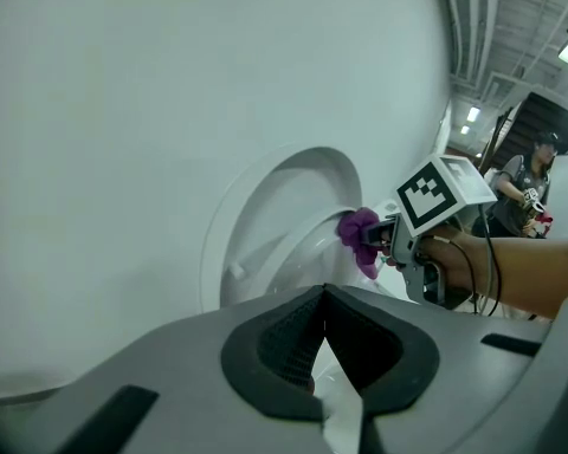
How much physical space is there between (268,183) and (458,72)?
3691mm

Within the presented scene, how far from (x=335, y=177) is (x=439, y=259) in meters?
0.235

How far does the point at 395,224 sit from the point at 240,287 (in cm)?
21.5

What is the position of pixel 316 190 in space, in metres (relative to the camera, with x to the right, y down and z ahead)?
(0.058, -0.065, 0.316)

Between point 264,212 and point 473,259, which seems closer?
point 473,259

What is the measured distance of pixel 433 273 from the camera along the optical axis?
0.162 m

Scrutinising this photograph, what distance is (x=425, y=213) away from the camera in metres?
0.139

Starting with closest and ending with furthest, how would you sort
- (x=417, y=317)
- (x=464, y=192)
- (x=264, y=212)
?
(x=417, y=317)
(x=464, y=192)
(x=264, y=212)

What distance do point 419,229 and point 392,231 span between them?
0.205ft

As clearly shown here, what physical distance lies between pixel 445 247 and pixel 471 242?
29mm

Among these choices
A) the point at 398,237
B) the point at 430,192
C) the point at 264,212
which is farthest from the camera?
the point at 264,212

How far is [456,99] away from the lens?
87.53 inches

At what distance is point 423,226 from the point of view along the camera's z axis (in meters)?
0.141

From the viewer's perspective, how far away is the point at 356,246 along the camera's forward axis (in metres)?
0.296

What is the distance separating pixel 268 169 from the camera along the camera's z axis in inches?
7.72

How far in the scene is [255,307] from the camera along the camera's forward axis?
91 millimetres

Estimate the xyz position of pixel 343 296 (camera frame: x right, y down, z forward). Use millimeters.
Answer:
(32, 39, 95)

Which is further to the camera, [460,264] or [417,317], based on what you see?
[460,264]

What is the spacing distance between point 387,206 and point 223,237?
85.8 centimetres

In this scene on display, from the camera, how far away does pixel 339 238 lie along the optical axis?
0.309 meters

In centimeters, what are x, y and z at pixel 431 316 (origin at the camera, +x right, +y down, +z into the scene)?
(6.4, 4.4, 6.3)

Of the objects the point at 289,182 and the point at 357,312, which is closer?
the point at 357,312

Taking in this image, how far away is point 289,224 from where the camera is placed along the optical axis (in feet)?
0.985
